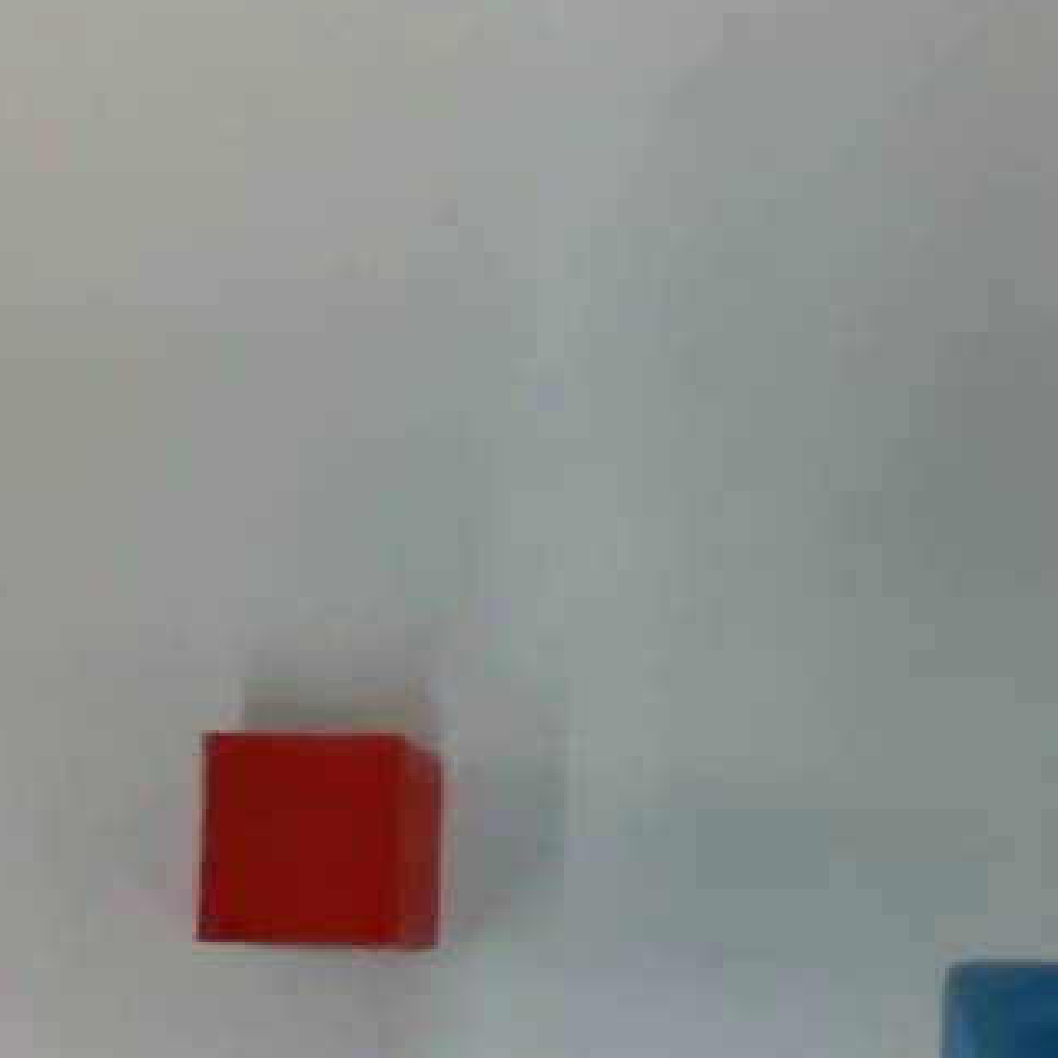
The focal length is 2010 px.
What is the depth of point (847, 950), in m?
0.312
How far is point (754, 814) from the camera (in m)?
0.317
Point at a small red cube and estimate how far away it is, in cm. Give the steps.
Pixel: (323, 837)
Endpoints: (203, 839), (439, 839)
Size in the image = 439 - 203 = 236 px
Real size ≈ 3.6 cm
Distance = focal length · real size / size in the image = 2010 · 3.6 / 236 = 30.7 cm
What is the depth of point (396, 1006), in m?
0.319
